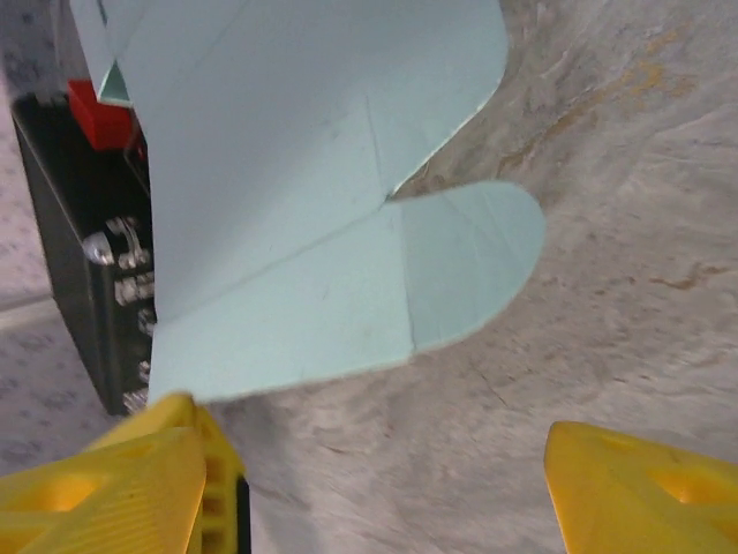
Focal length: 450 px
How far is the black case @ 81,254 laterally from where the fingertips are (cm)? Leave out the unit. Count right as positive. -22.1
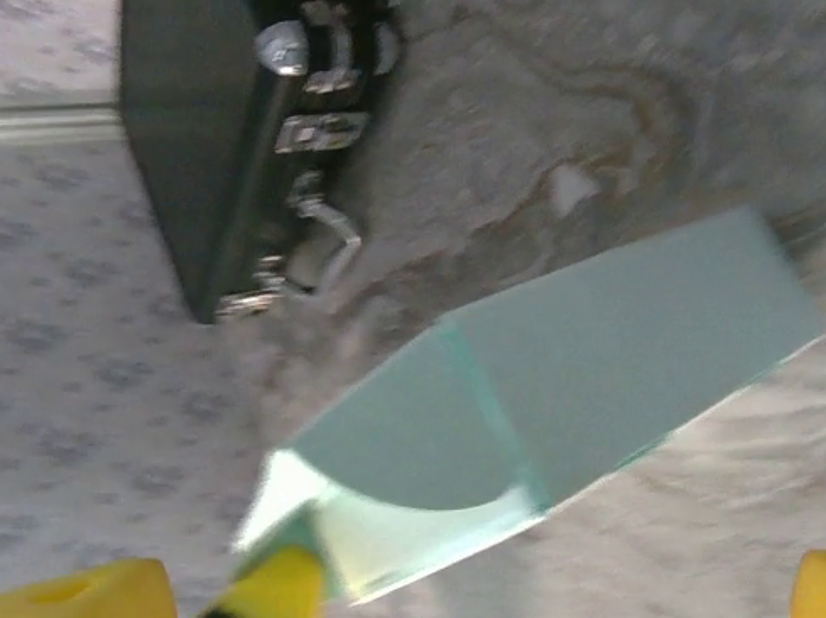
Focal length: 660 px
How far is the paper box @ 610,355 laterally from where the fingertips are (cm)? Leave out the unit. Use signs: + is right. 2.7
